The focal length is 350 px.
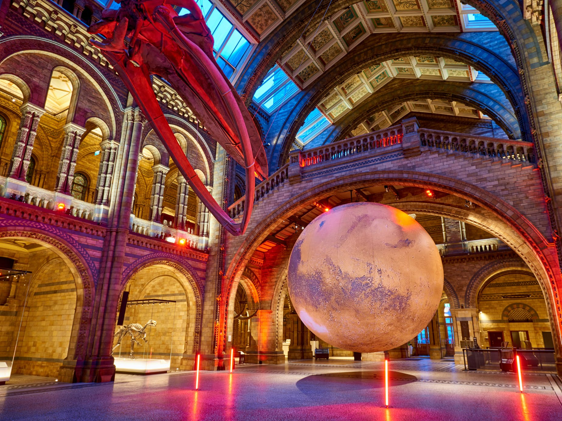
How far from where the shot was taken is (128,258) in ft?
41.9

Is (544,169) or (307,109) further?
(307,109)

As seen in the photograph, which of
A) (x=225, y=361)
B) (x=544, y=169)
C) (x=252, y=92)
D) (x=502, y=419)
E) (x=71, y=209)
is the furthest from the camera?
(x=252, y=92)

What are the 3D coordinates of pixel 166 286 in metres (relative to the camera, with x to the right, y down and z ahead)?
(-5.19, 3.51, 16.33)

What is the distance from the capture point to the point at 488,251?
1796 centimetres

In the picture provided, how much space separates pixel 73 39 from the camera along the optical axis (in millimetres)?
12872

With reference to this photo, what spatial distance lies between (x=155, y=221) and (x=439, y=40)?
16.8 metres

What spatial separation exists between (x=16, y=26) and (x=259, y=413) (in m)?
13.2

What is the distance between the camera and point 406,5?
1826 centimetres

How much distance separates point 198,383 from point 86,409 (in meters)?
3.26

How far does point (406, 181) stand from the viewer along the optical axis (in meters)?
12.4

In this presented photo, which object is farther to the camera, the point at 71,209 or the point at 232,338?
the point at 232,338

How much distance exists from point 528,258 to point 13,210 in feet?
51.8

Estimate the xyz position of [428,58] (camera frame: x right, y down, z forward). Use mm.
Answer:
(8552, -8773, 20131)

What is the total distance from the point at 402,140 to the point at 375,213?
7.62 m

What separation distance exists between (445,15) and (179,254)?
17.4m

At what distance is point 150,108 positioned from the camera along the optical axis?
830cm

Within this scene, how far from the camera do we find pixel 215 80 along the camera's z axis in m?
7.17

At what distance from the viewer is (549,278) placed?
9615mm

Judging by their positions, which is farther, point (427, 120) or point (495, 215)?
point (427, 120)

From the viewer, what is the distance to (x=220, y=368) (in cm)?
1391

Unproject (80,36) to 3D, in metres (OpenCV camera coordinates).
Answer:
(-6.95, -6.09, 13.04)

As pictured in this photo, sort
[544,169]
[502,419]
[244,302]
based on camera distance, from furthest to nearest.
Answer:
[244,302], [544,169], [502,419]
